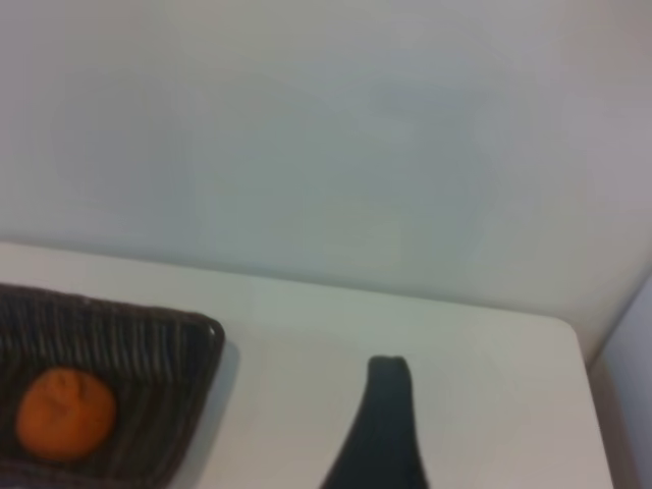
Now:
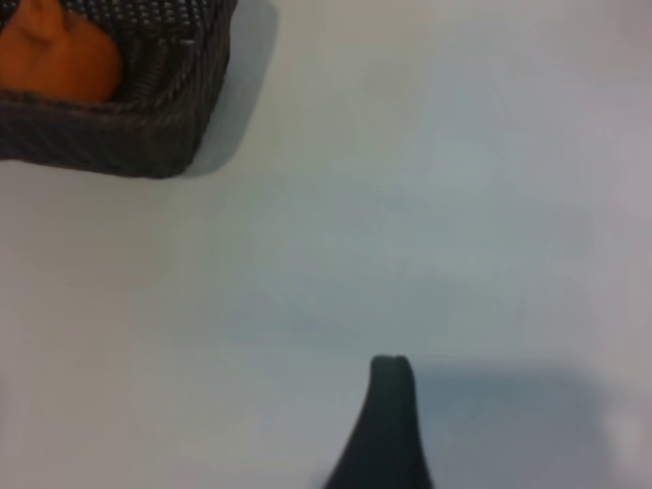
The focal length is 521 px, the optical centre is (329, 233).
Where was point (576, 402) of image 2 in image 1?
out of view
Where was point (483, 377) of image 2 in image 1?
out of view
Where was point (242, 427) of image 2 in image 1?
out of view
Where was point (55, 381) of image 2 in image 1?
out of view
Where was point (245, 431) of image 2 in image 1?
out of view
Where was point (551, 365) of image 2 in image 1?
out of view
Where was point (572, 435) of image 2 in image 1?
out of view
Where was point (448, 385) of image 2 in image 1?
out of view
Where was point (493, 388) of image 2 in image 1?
out of view
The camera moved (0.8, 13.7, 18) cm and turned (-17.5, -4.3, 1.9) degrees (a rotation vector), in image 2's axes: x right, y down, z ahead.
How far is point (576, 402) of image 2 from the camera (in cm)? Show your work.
In image 1: out of view, so can't triangulate
Depth by eye ≈ 33.2 cm
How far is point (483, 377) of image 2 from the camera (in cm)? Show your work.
In image 1: out of view, so can't triangulate
Depth by eye ≈ 34.3 cm
